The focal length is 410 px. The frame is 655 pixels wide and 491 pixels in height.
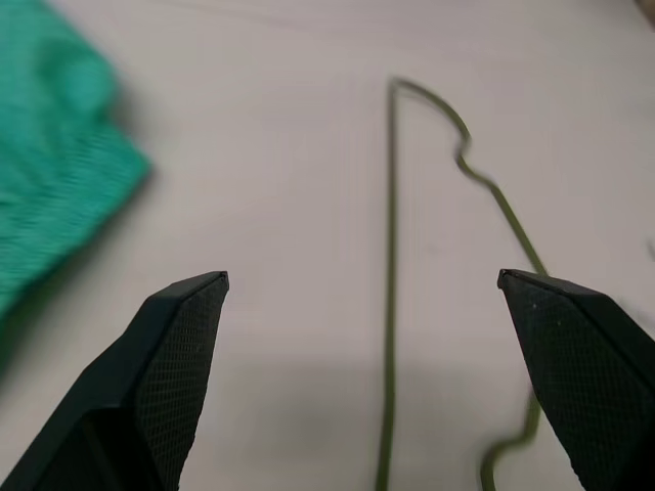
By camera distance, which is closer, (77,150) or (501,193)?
(77,150)

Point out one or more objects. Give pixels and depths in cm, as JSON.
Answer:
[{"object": "shorts", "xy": [51, 194], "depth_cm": 15.7}]

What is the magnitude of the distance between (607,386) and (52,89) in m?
0.223

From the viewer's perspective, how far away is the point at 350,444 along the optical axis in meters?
0.143

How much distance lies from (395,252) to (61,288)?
0.144 meters

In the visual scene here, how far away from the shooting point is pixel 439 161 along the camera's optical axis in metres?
0.245

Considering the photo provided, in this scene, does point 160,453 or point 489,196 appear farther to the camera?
point 489,196

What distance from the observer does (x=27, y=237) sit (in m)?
0.142

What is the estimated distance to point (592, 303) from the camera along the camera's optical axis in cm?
7.4

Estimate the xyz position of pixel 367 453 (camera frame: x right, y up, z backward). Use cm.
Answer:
(1.5, -7.5, -14.4)

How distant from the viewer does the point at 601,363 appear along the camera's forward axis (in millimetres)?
66

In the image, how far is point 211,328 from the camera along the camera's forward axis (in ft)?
0.298

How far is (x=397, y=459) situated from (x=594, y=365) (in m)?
0.100

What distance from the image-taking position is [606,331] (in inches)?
2.62

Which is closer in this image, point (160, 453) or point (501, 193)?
point (160, 453)

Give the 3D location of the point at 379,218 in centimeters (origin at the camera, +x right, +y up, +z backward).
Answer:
(2.8, 1.4, -21.0)

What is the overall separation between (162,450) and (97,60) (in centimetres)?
19.2

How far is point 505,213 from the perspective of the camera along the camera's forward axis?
23.2 centimetres
